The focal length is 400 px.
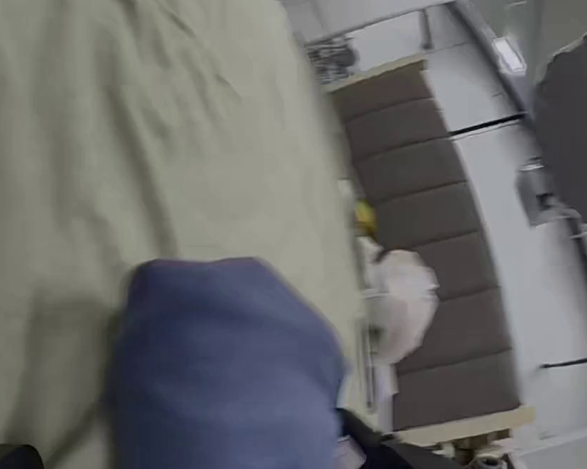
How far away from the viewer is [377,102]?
1.297 meters

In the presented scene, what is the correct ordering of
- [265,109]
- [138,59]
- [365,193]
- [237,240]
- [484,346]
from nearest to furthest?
[138,59]
[237,240]
[265,109]
[484,346]
[365,193]

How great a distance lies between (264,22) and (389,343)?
681mm

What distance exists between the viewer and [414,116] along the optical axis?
4.065ft

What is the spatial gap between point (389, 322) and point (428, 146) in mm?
614

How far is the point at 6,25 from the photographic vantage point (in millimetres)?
88

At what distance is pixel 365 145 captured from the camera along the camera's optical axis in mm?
1258

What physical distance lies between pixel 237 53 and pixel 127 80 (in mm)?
227

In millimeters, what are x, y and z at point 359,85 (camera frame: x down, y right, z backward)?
(-514, 242, -1347)

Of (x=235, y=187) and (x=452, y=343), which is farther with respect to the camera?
(x=452, y=343)

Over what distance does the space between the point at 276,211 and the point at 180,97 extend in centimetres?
14.9

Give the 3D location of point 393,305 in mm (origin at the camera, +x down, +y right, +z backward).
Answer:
(146, 214, -830)

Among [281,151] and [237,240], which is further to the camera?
[281,151]

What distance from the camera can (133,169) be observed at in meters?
0.141

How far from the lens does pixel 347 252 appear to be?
0.767m

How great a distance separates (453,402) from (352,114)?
921 mm

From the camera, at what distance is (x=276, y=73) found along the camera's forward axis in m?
0.538

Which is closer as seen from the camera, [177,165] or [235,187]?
[177,165]

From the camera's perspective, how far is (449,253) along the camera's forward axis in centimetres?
106.5

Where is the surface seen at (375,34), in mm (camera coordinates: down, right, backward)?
(-4360, 1947, -8147)

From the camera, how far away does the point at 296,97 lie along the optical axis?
651 millimetres

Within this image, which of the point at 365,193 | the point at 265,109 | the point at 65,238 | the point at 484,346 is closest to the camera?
the point at 65,238

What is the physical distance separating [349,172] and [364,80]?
386mm
